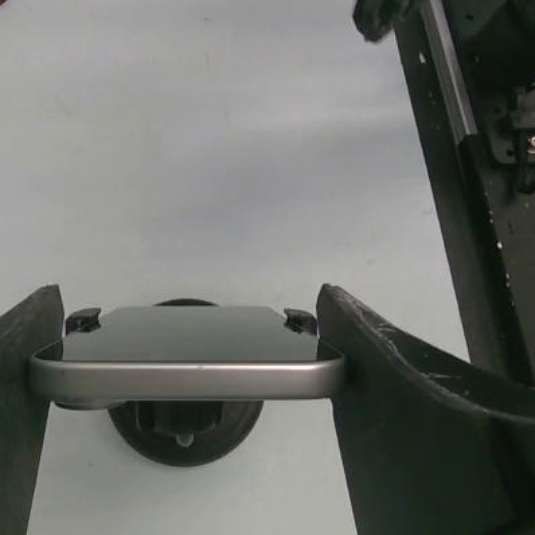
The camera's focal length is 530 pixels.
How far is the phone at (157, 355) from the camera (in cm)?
12.3
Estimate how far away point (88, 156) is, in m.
0.438
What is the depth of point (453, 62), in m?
0.464
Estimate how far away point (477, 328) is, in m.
0.391
